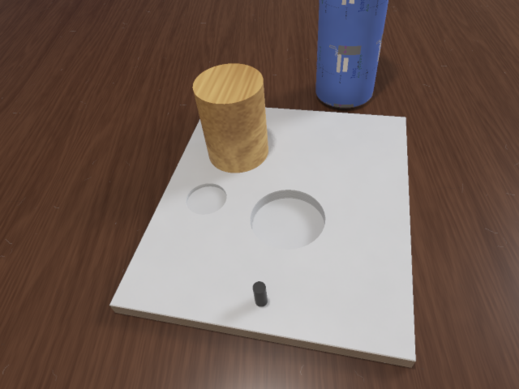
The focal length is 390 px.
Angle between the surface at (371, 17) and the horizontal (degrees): 90 degrees
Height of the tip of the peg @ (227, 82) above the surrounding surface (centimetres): 6.4 centimeters
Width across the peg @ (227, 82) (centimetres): 4.9 centimeters
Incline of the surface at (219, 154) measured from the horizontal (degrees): 90 degrees
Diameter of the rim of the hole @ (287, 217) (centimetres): 5.2 centimeters
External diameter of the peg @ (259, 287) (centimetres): 0.8 centimeters
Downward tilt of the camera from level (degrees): 49 degrees
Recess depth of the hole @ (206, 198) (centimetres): 0.4 centimeters
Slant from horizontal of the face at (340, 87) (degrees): 90 degrees
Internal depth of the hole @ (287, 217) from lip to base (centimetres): 1.0 centimeters
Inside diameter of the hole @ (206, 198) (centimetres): 3.0 centimeters
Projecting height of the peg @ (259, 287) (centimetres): 1.7 centimeters
